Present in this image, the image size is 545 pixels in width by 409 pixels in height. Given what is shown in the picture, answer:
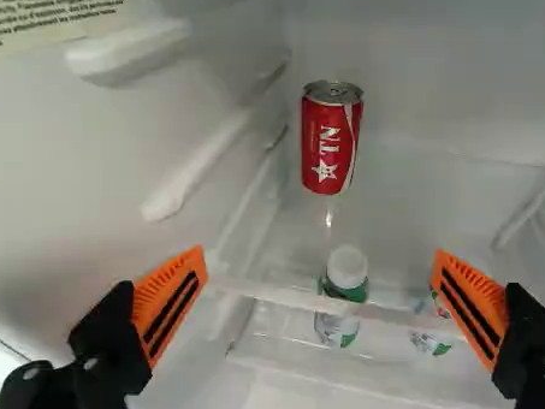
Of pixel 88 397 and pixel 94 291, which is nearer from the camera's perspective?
pixel 88 397

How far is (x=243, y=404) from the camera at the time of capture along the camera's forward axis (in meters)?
0.474

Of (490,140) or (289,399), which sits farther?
(289,399)

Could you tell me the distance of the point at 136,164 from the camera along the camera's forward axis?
16.9 centimetres

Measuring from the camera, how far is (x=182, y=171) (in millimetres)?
206

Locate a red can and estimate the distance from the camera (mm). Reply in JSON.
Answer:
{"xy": [330, 141], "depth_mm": 252}

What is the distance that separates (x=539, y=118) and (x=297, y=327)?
40.2 centimetres

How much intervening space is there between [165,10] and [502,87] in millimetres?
352

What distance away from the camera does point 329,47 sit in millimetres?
338

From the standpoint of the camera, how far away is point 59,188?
132 millimetres

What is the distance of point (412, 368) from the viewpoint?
33.2cm

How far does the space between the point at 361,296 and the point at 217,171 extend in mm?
184

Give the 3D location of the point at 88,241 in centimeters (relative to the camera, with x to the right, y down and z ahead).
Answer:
(-8.4, 1.7, 15.1)

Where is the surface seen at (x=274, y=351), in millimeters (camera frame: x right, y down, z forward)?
(5, 179, 360)

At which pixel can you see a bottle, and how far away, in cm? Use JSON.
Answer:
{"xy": [347, 273], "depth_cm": 27.1}

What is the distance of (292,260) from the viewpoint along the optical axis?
17.79 inches

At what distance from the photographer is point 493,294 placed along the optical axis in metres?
0.117

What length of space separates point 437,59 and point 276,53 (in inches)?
7.40

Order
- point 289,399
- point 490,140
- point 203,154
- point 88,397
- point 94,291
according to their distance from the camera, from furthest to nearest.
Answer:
point 289,399 → point 490,140 → point 203,154 → point 94,291 → point 88,397
